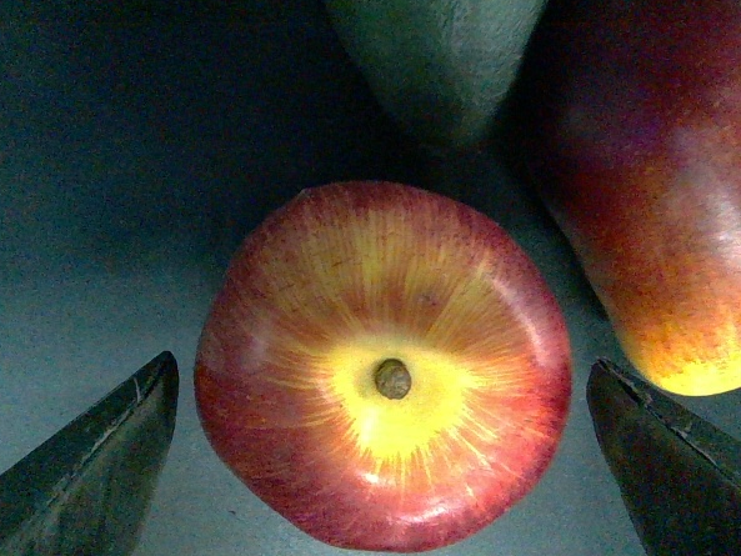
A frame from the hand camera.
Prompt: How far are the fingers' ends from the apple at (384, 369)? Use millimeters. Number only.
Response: 13

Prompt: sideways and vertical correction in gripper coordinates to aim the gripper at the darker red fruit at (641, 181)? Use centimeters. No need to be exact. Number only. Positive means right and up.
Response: 6, 3

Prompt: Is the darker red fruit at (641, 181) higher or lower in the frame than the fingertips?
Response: higher

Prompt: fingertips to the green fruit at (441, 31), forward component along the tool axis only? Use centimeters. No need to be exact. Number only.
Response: 4

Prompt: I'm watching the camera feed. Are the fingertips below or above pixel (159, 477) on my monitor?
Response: above

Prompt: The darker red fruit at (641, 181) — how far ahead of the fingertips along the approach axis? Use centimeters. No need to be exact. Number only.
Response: 3

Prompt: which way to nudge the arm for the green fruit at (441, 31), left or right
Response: right

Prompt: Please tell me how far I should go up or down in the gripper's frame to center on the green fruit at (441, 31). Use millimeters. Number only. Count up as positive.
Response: 60

